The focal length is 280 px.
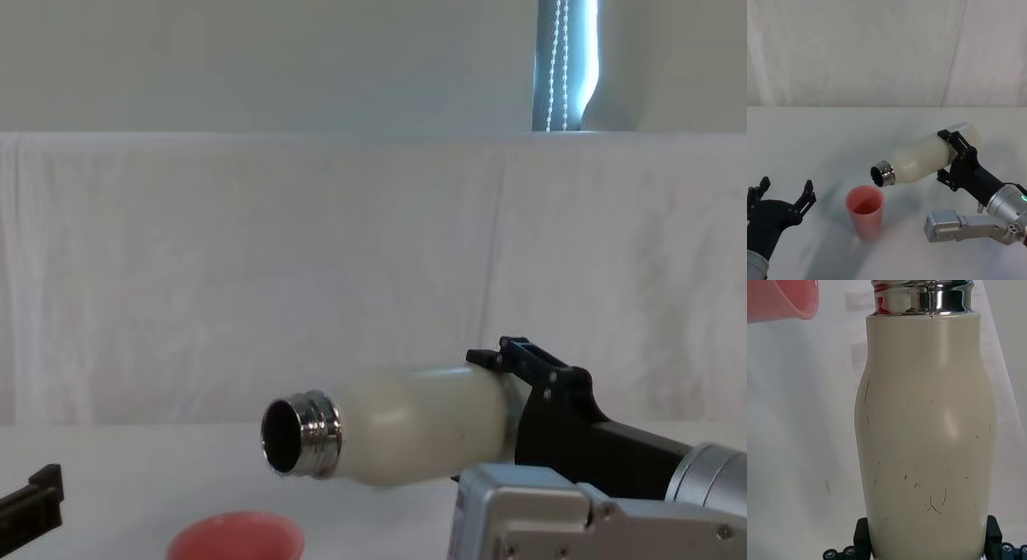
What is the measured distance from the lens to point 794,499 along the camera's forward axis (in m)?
0.256

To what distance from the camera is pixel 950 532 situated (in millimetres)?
127

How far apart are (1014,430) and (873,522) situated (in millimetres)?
461

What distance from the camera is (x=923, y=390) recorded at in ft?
0.344

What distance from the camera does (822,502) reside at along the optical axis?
31.0cm

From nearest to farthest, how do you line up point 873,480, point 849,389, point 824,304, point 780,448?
point 873,480 → point 780,448 → point 824,304 → point 849,389

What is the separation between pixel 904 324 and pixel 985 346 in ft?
1.774

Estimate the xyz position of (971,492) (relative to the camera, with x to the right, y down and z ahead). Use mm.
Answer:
(37, 32, 120)

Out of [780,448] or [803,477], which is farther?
[803,477]

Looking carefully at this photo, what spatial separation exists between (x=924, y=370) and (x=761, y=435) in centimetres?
16.9

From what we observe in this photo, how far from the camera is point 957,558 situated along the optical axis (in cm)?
13.3

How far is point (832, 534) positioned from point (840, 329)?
14.58 inches

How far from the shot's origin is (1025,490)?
484 mm

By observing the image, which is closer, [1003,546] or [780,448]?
[1003,546]

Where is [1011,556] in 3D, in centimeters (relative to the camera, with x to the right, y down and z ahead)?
(6.2, 6.9, 13.2)

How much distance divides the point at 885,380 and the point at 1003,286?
66.2 cm

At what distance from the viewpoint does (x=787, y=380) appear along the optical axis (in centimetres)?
29.3

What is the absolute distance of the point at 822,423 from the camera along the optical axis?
35.9 cm

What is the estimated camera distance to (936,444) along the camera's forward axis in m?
0.108

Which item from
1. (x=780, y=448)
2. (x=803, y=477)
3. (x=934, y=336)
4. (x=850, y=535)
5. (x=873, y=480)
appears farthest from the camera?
(x=850, y=535)

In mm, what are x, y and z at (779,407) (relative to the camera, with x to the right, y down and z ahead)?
(-96, -11, 266)

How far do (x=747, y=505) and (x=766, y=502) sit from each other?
0.069ft

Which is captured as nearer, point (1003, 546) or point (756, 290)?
point (756, 290)
